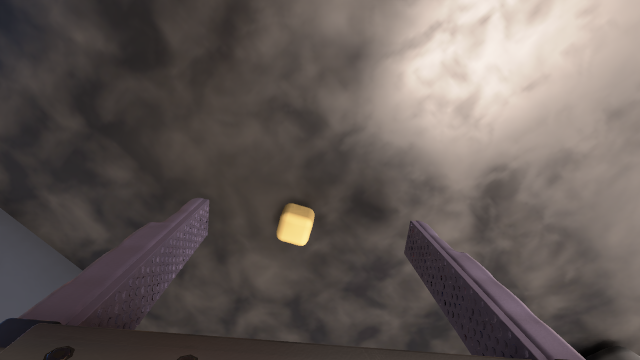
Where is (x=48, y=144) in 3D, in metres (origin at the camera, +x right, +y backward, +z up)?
(-0.223, -0.260, 0.029)

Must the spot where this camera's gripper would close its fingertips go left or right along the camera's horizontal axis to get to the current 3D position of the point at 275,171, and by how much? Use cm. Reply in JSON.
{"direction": "left", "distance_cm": 2.9}

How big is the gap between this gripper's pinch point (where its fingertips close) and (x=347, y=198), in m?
0.06

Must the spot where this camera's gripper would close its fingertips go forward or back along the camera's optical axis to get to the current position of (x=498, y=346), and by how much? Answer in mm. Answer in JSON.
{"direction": "back", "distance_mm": 95}

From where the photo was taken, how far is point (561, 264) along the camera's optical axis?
263 mm

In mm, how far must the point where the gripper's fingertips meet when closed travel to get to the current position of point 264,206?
72

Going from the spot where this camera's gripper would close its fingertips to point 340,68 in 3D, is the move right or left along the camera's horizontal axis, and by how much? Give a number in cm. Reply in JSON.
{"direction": "right", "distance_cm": 2.1}

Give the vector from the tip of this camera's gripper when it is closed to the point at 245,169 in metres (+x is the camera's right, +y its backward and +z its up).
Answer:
(-0.053, -0.048, 0.039)

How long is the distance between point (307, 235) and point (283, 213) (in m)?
0.03

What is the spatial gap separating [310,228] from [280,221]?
0.02 m

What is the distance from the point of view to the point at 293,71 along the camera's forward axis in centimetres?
22.4

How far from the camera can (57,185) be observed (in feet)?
0.90

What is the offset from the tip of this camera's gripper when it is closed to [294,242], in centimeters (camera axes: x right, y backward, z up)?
(-1.3, -4.0, -1.8)

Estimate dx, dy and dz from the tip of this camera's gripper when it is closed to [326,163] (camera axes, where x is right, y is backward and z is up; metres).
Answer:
(0.012, -0.041, 0.043)

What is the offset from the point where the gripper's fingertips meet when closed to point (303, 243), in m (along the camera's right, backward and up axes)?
(-0.006, -0.040, -0.019)

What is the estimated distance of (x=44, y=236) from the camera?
29.5 cm

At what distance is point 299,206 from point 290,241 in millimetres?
29

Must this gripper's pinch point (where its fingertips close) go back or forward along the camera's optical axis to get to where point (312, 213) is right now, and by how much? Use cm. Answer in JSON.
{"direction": "forward", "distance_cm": 4.7}

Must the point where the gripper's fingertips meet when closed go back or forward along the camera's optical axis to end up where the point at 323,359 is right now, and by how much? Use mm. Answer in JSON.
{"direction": "back", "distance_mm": 137}

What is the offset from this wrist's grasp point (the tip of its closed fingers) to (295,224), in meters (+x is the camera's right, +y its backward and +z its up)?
(-0.012, -0.034, -0.003)
